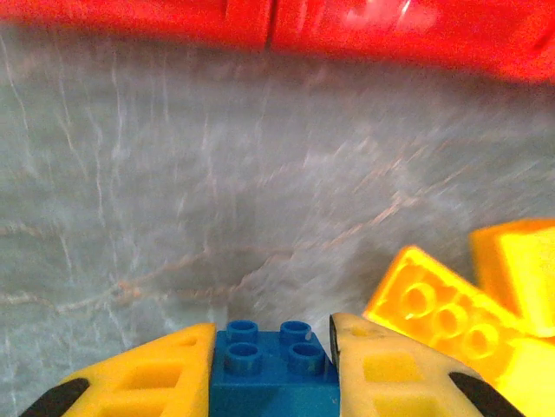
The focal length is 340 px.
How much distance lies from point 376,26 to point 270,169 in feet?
0.22

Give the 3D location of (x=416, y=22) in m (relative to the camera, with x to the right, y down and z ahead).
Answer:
(0.052, -0.068, 0.122)

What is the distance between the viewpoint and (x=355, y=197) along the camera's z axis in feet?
0.51

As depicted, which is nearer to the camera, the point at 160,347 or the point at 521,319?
the point at 160,347

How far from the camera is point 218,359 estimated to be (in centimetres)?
7.6

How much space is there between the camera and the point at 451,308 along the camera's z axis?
138 millimetres

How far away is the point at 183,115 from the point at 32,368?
0.384 ft

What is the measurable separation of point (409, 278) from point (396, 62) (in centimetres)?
10.1

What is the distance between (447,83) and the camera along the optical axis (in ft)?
0.54

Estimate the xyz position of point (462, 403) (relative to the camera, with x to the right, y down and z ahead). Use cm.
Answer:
(3.0, 3.1, 5.4)

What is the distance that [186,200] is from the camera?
14.4cm

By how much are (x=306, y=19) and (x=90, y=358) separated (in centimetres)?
15.2

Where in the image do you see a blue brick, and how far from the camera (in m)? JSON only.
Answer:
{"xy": [270, 377], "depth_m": 0.077}

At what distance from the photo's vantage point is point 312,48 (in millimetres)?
126

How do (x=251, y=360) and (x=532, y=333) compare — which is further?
(x=532, y=333)

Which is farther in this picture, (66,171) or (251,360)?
(66,171)

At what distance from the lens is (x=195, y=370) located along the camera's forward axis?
65mm

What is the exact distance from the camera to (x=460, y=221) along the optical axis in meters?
0.16
